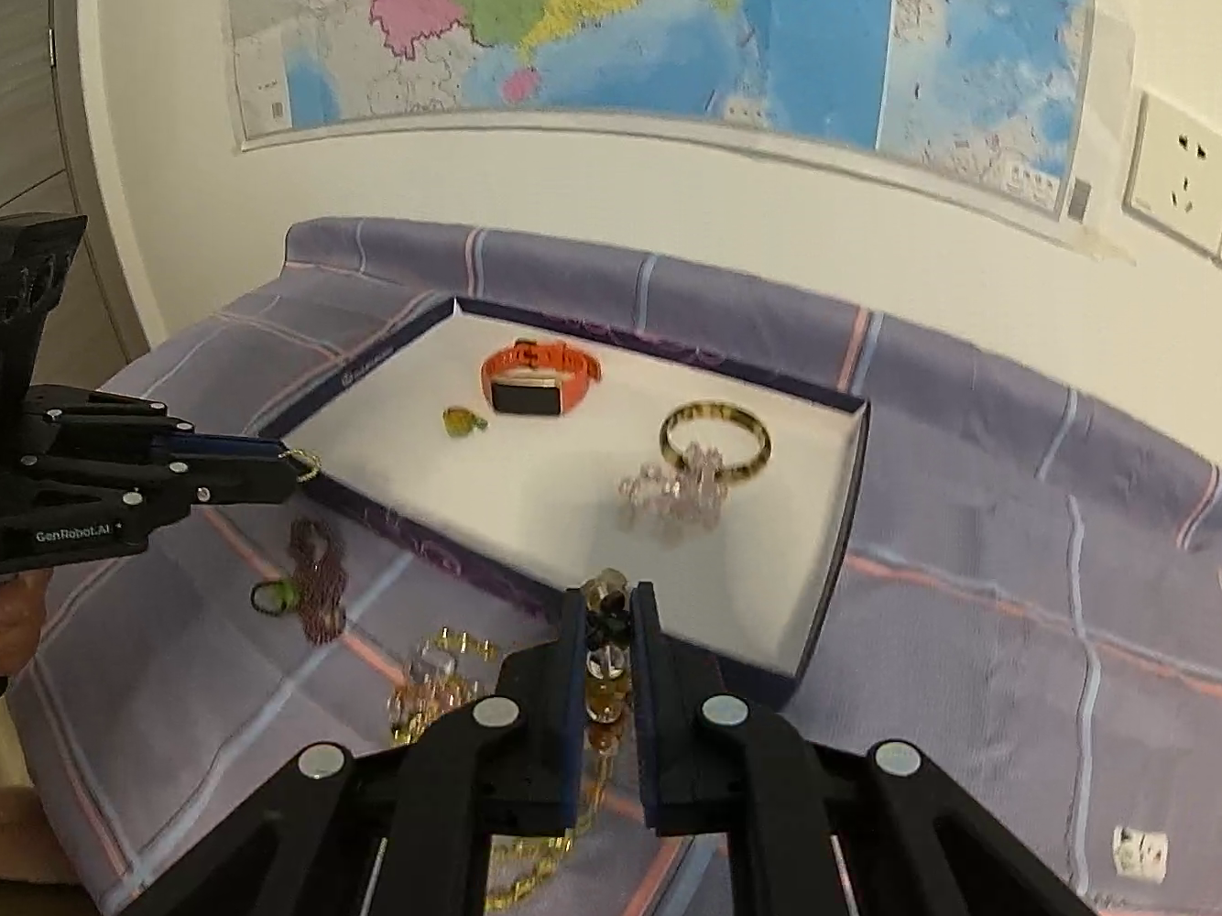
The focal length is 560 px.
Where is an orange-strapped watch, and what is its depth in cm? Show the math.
Pixel: (536, 393)
Opposite edges: (481, 376), (598, 380)
Size in pixels = sqrt((598 - 481)^2 + (380 - 376)^2) = 117 px
True size: about 7.1 cm
Depth = focal length * true size / size in pixels = 560 * 7.1 / 117 = 34.0 cm
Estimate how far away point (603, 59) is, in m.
0.335
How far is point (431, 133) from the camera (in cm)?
44.3
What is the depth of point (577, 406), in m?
0.335
